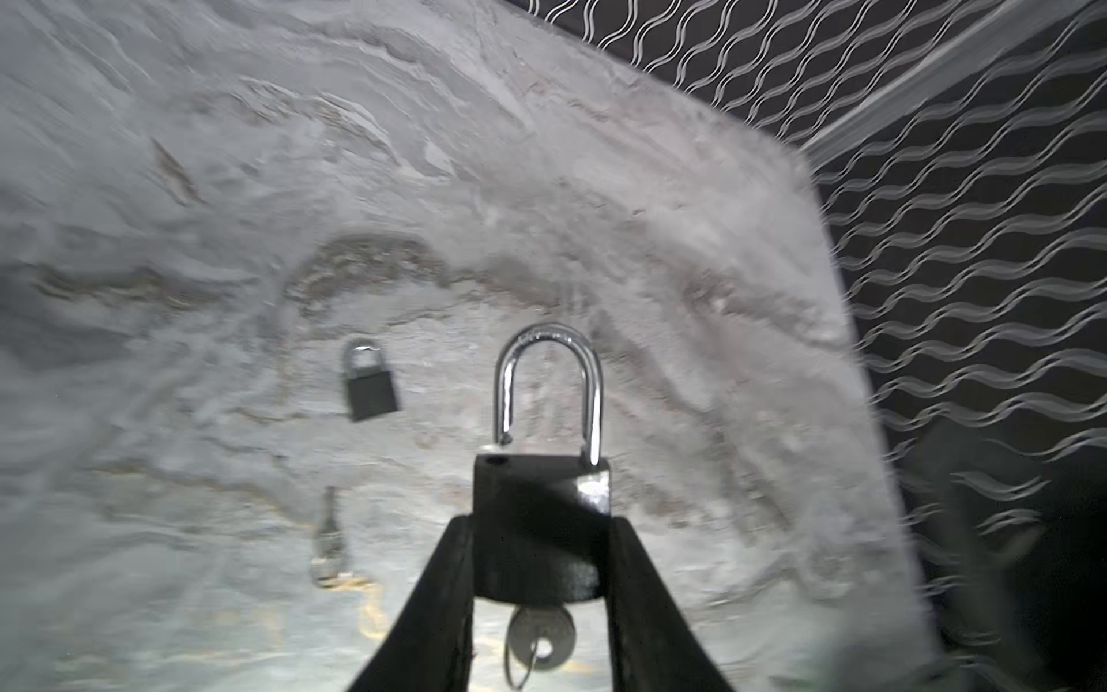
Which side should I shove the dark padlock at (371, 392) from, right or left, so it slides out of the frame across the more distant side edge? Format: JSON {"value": "left"}
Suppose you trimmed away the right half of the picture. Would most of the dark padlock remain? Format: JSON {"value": "yes"}
